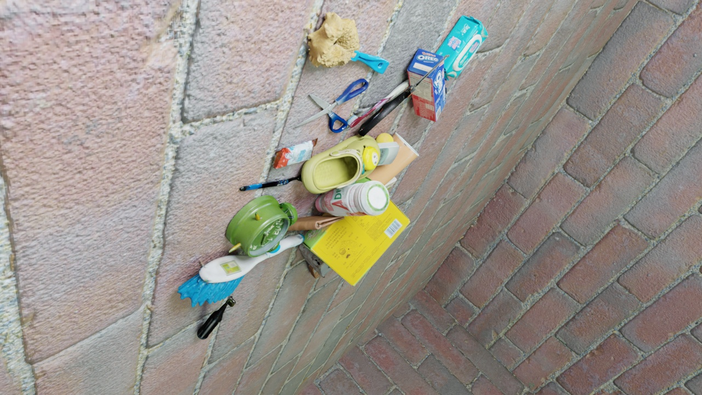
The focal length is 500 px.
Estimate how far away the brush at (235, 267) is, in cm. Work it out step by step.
Opposite edges: (191, 306), (289, 235)
True size across the line of sight ≈ 24.2 cm
Size in the image = √((289 - 191)² + (306 - 235)²) = 121 px
Distance = focal length × true size / size in the image = 500 × 24.2 / 121 = 100.0 cm
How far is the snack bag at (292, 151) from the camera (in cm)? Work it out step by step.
Opposite edges: (273, 167), (317, 139)
True size across the line of sight ≈ 9.2 cm
Size in the image = √((317 - 273)² + (167 - 139)²) = 52 px
Distance = focal length × true size / size in the image = 500 × 9.2 / 52 = 88.5 cm
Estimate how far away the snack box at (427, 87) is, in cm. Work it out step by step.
Opposite edges: (424, 49), (428, 119)
True size across the line of sight ≈ 14.7 cm
Size in the image = √((428 - 424)² + (119 - 49)²) = 70 px
Distance = focal length × true size / size in the image = 500 × 14.7 / 70 = 105.0 cm
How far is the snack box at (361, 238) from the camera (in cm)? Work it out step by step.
Opposite edges: (304, 260), (409, 220)
True size across the line of sight ≈ 26.1 cm
Size in the image = √((409 - 304)² + (260 - 220)²) = 112 px
Distance = focal length × true size / size in the image = 500 × 26.1 / 112 = 116.5 cm
